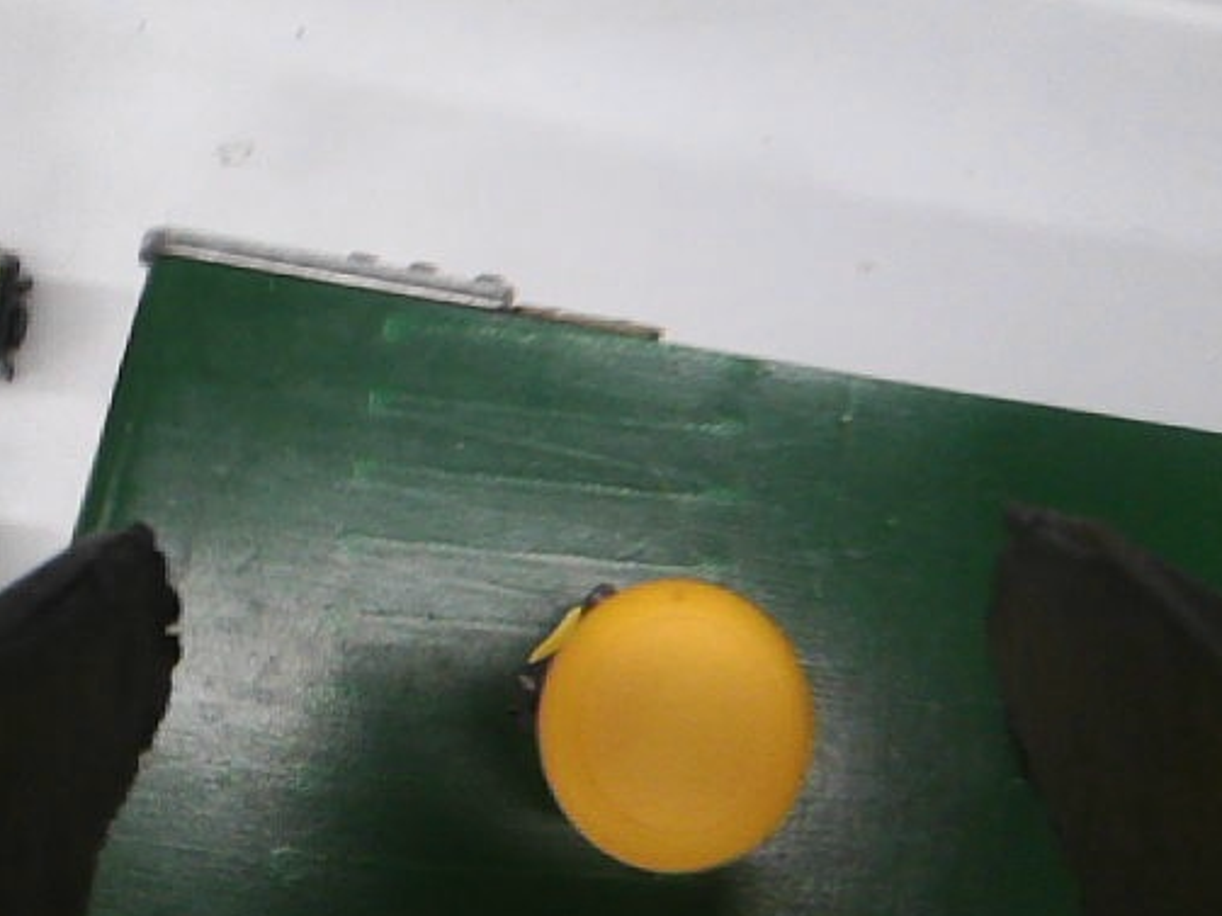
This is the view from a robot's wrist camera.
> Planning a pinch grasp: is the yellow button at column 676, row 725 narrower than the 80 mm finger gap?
yep
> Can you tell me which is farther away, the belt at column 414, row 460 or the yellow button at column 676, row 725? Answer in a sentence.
The belt lies farther out.
